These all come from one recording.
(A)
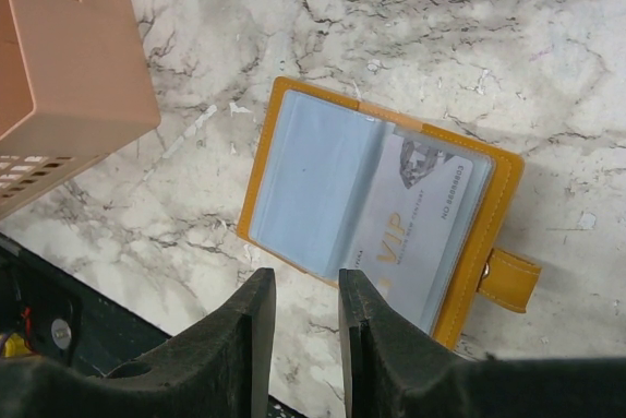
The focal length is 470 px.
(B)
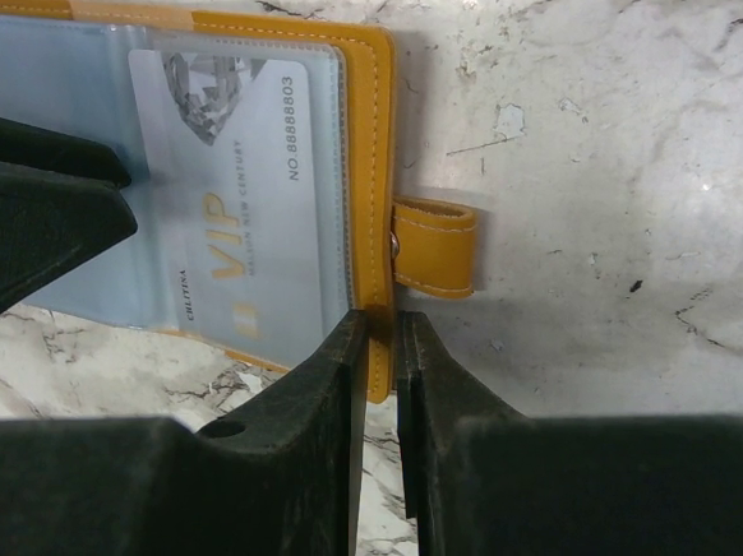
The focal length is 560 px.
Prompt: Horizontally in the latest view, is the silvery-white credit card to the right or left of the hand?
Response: left

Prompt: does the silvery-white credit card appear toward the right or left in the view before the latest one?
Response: right

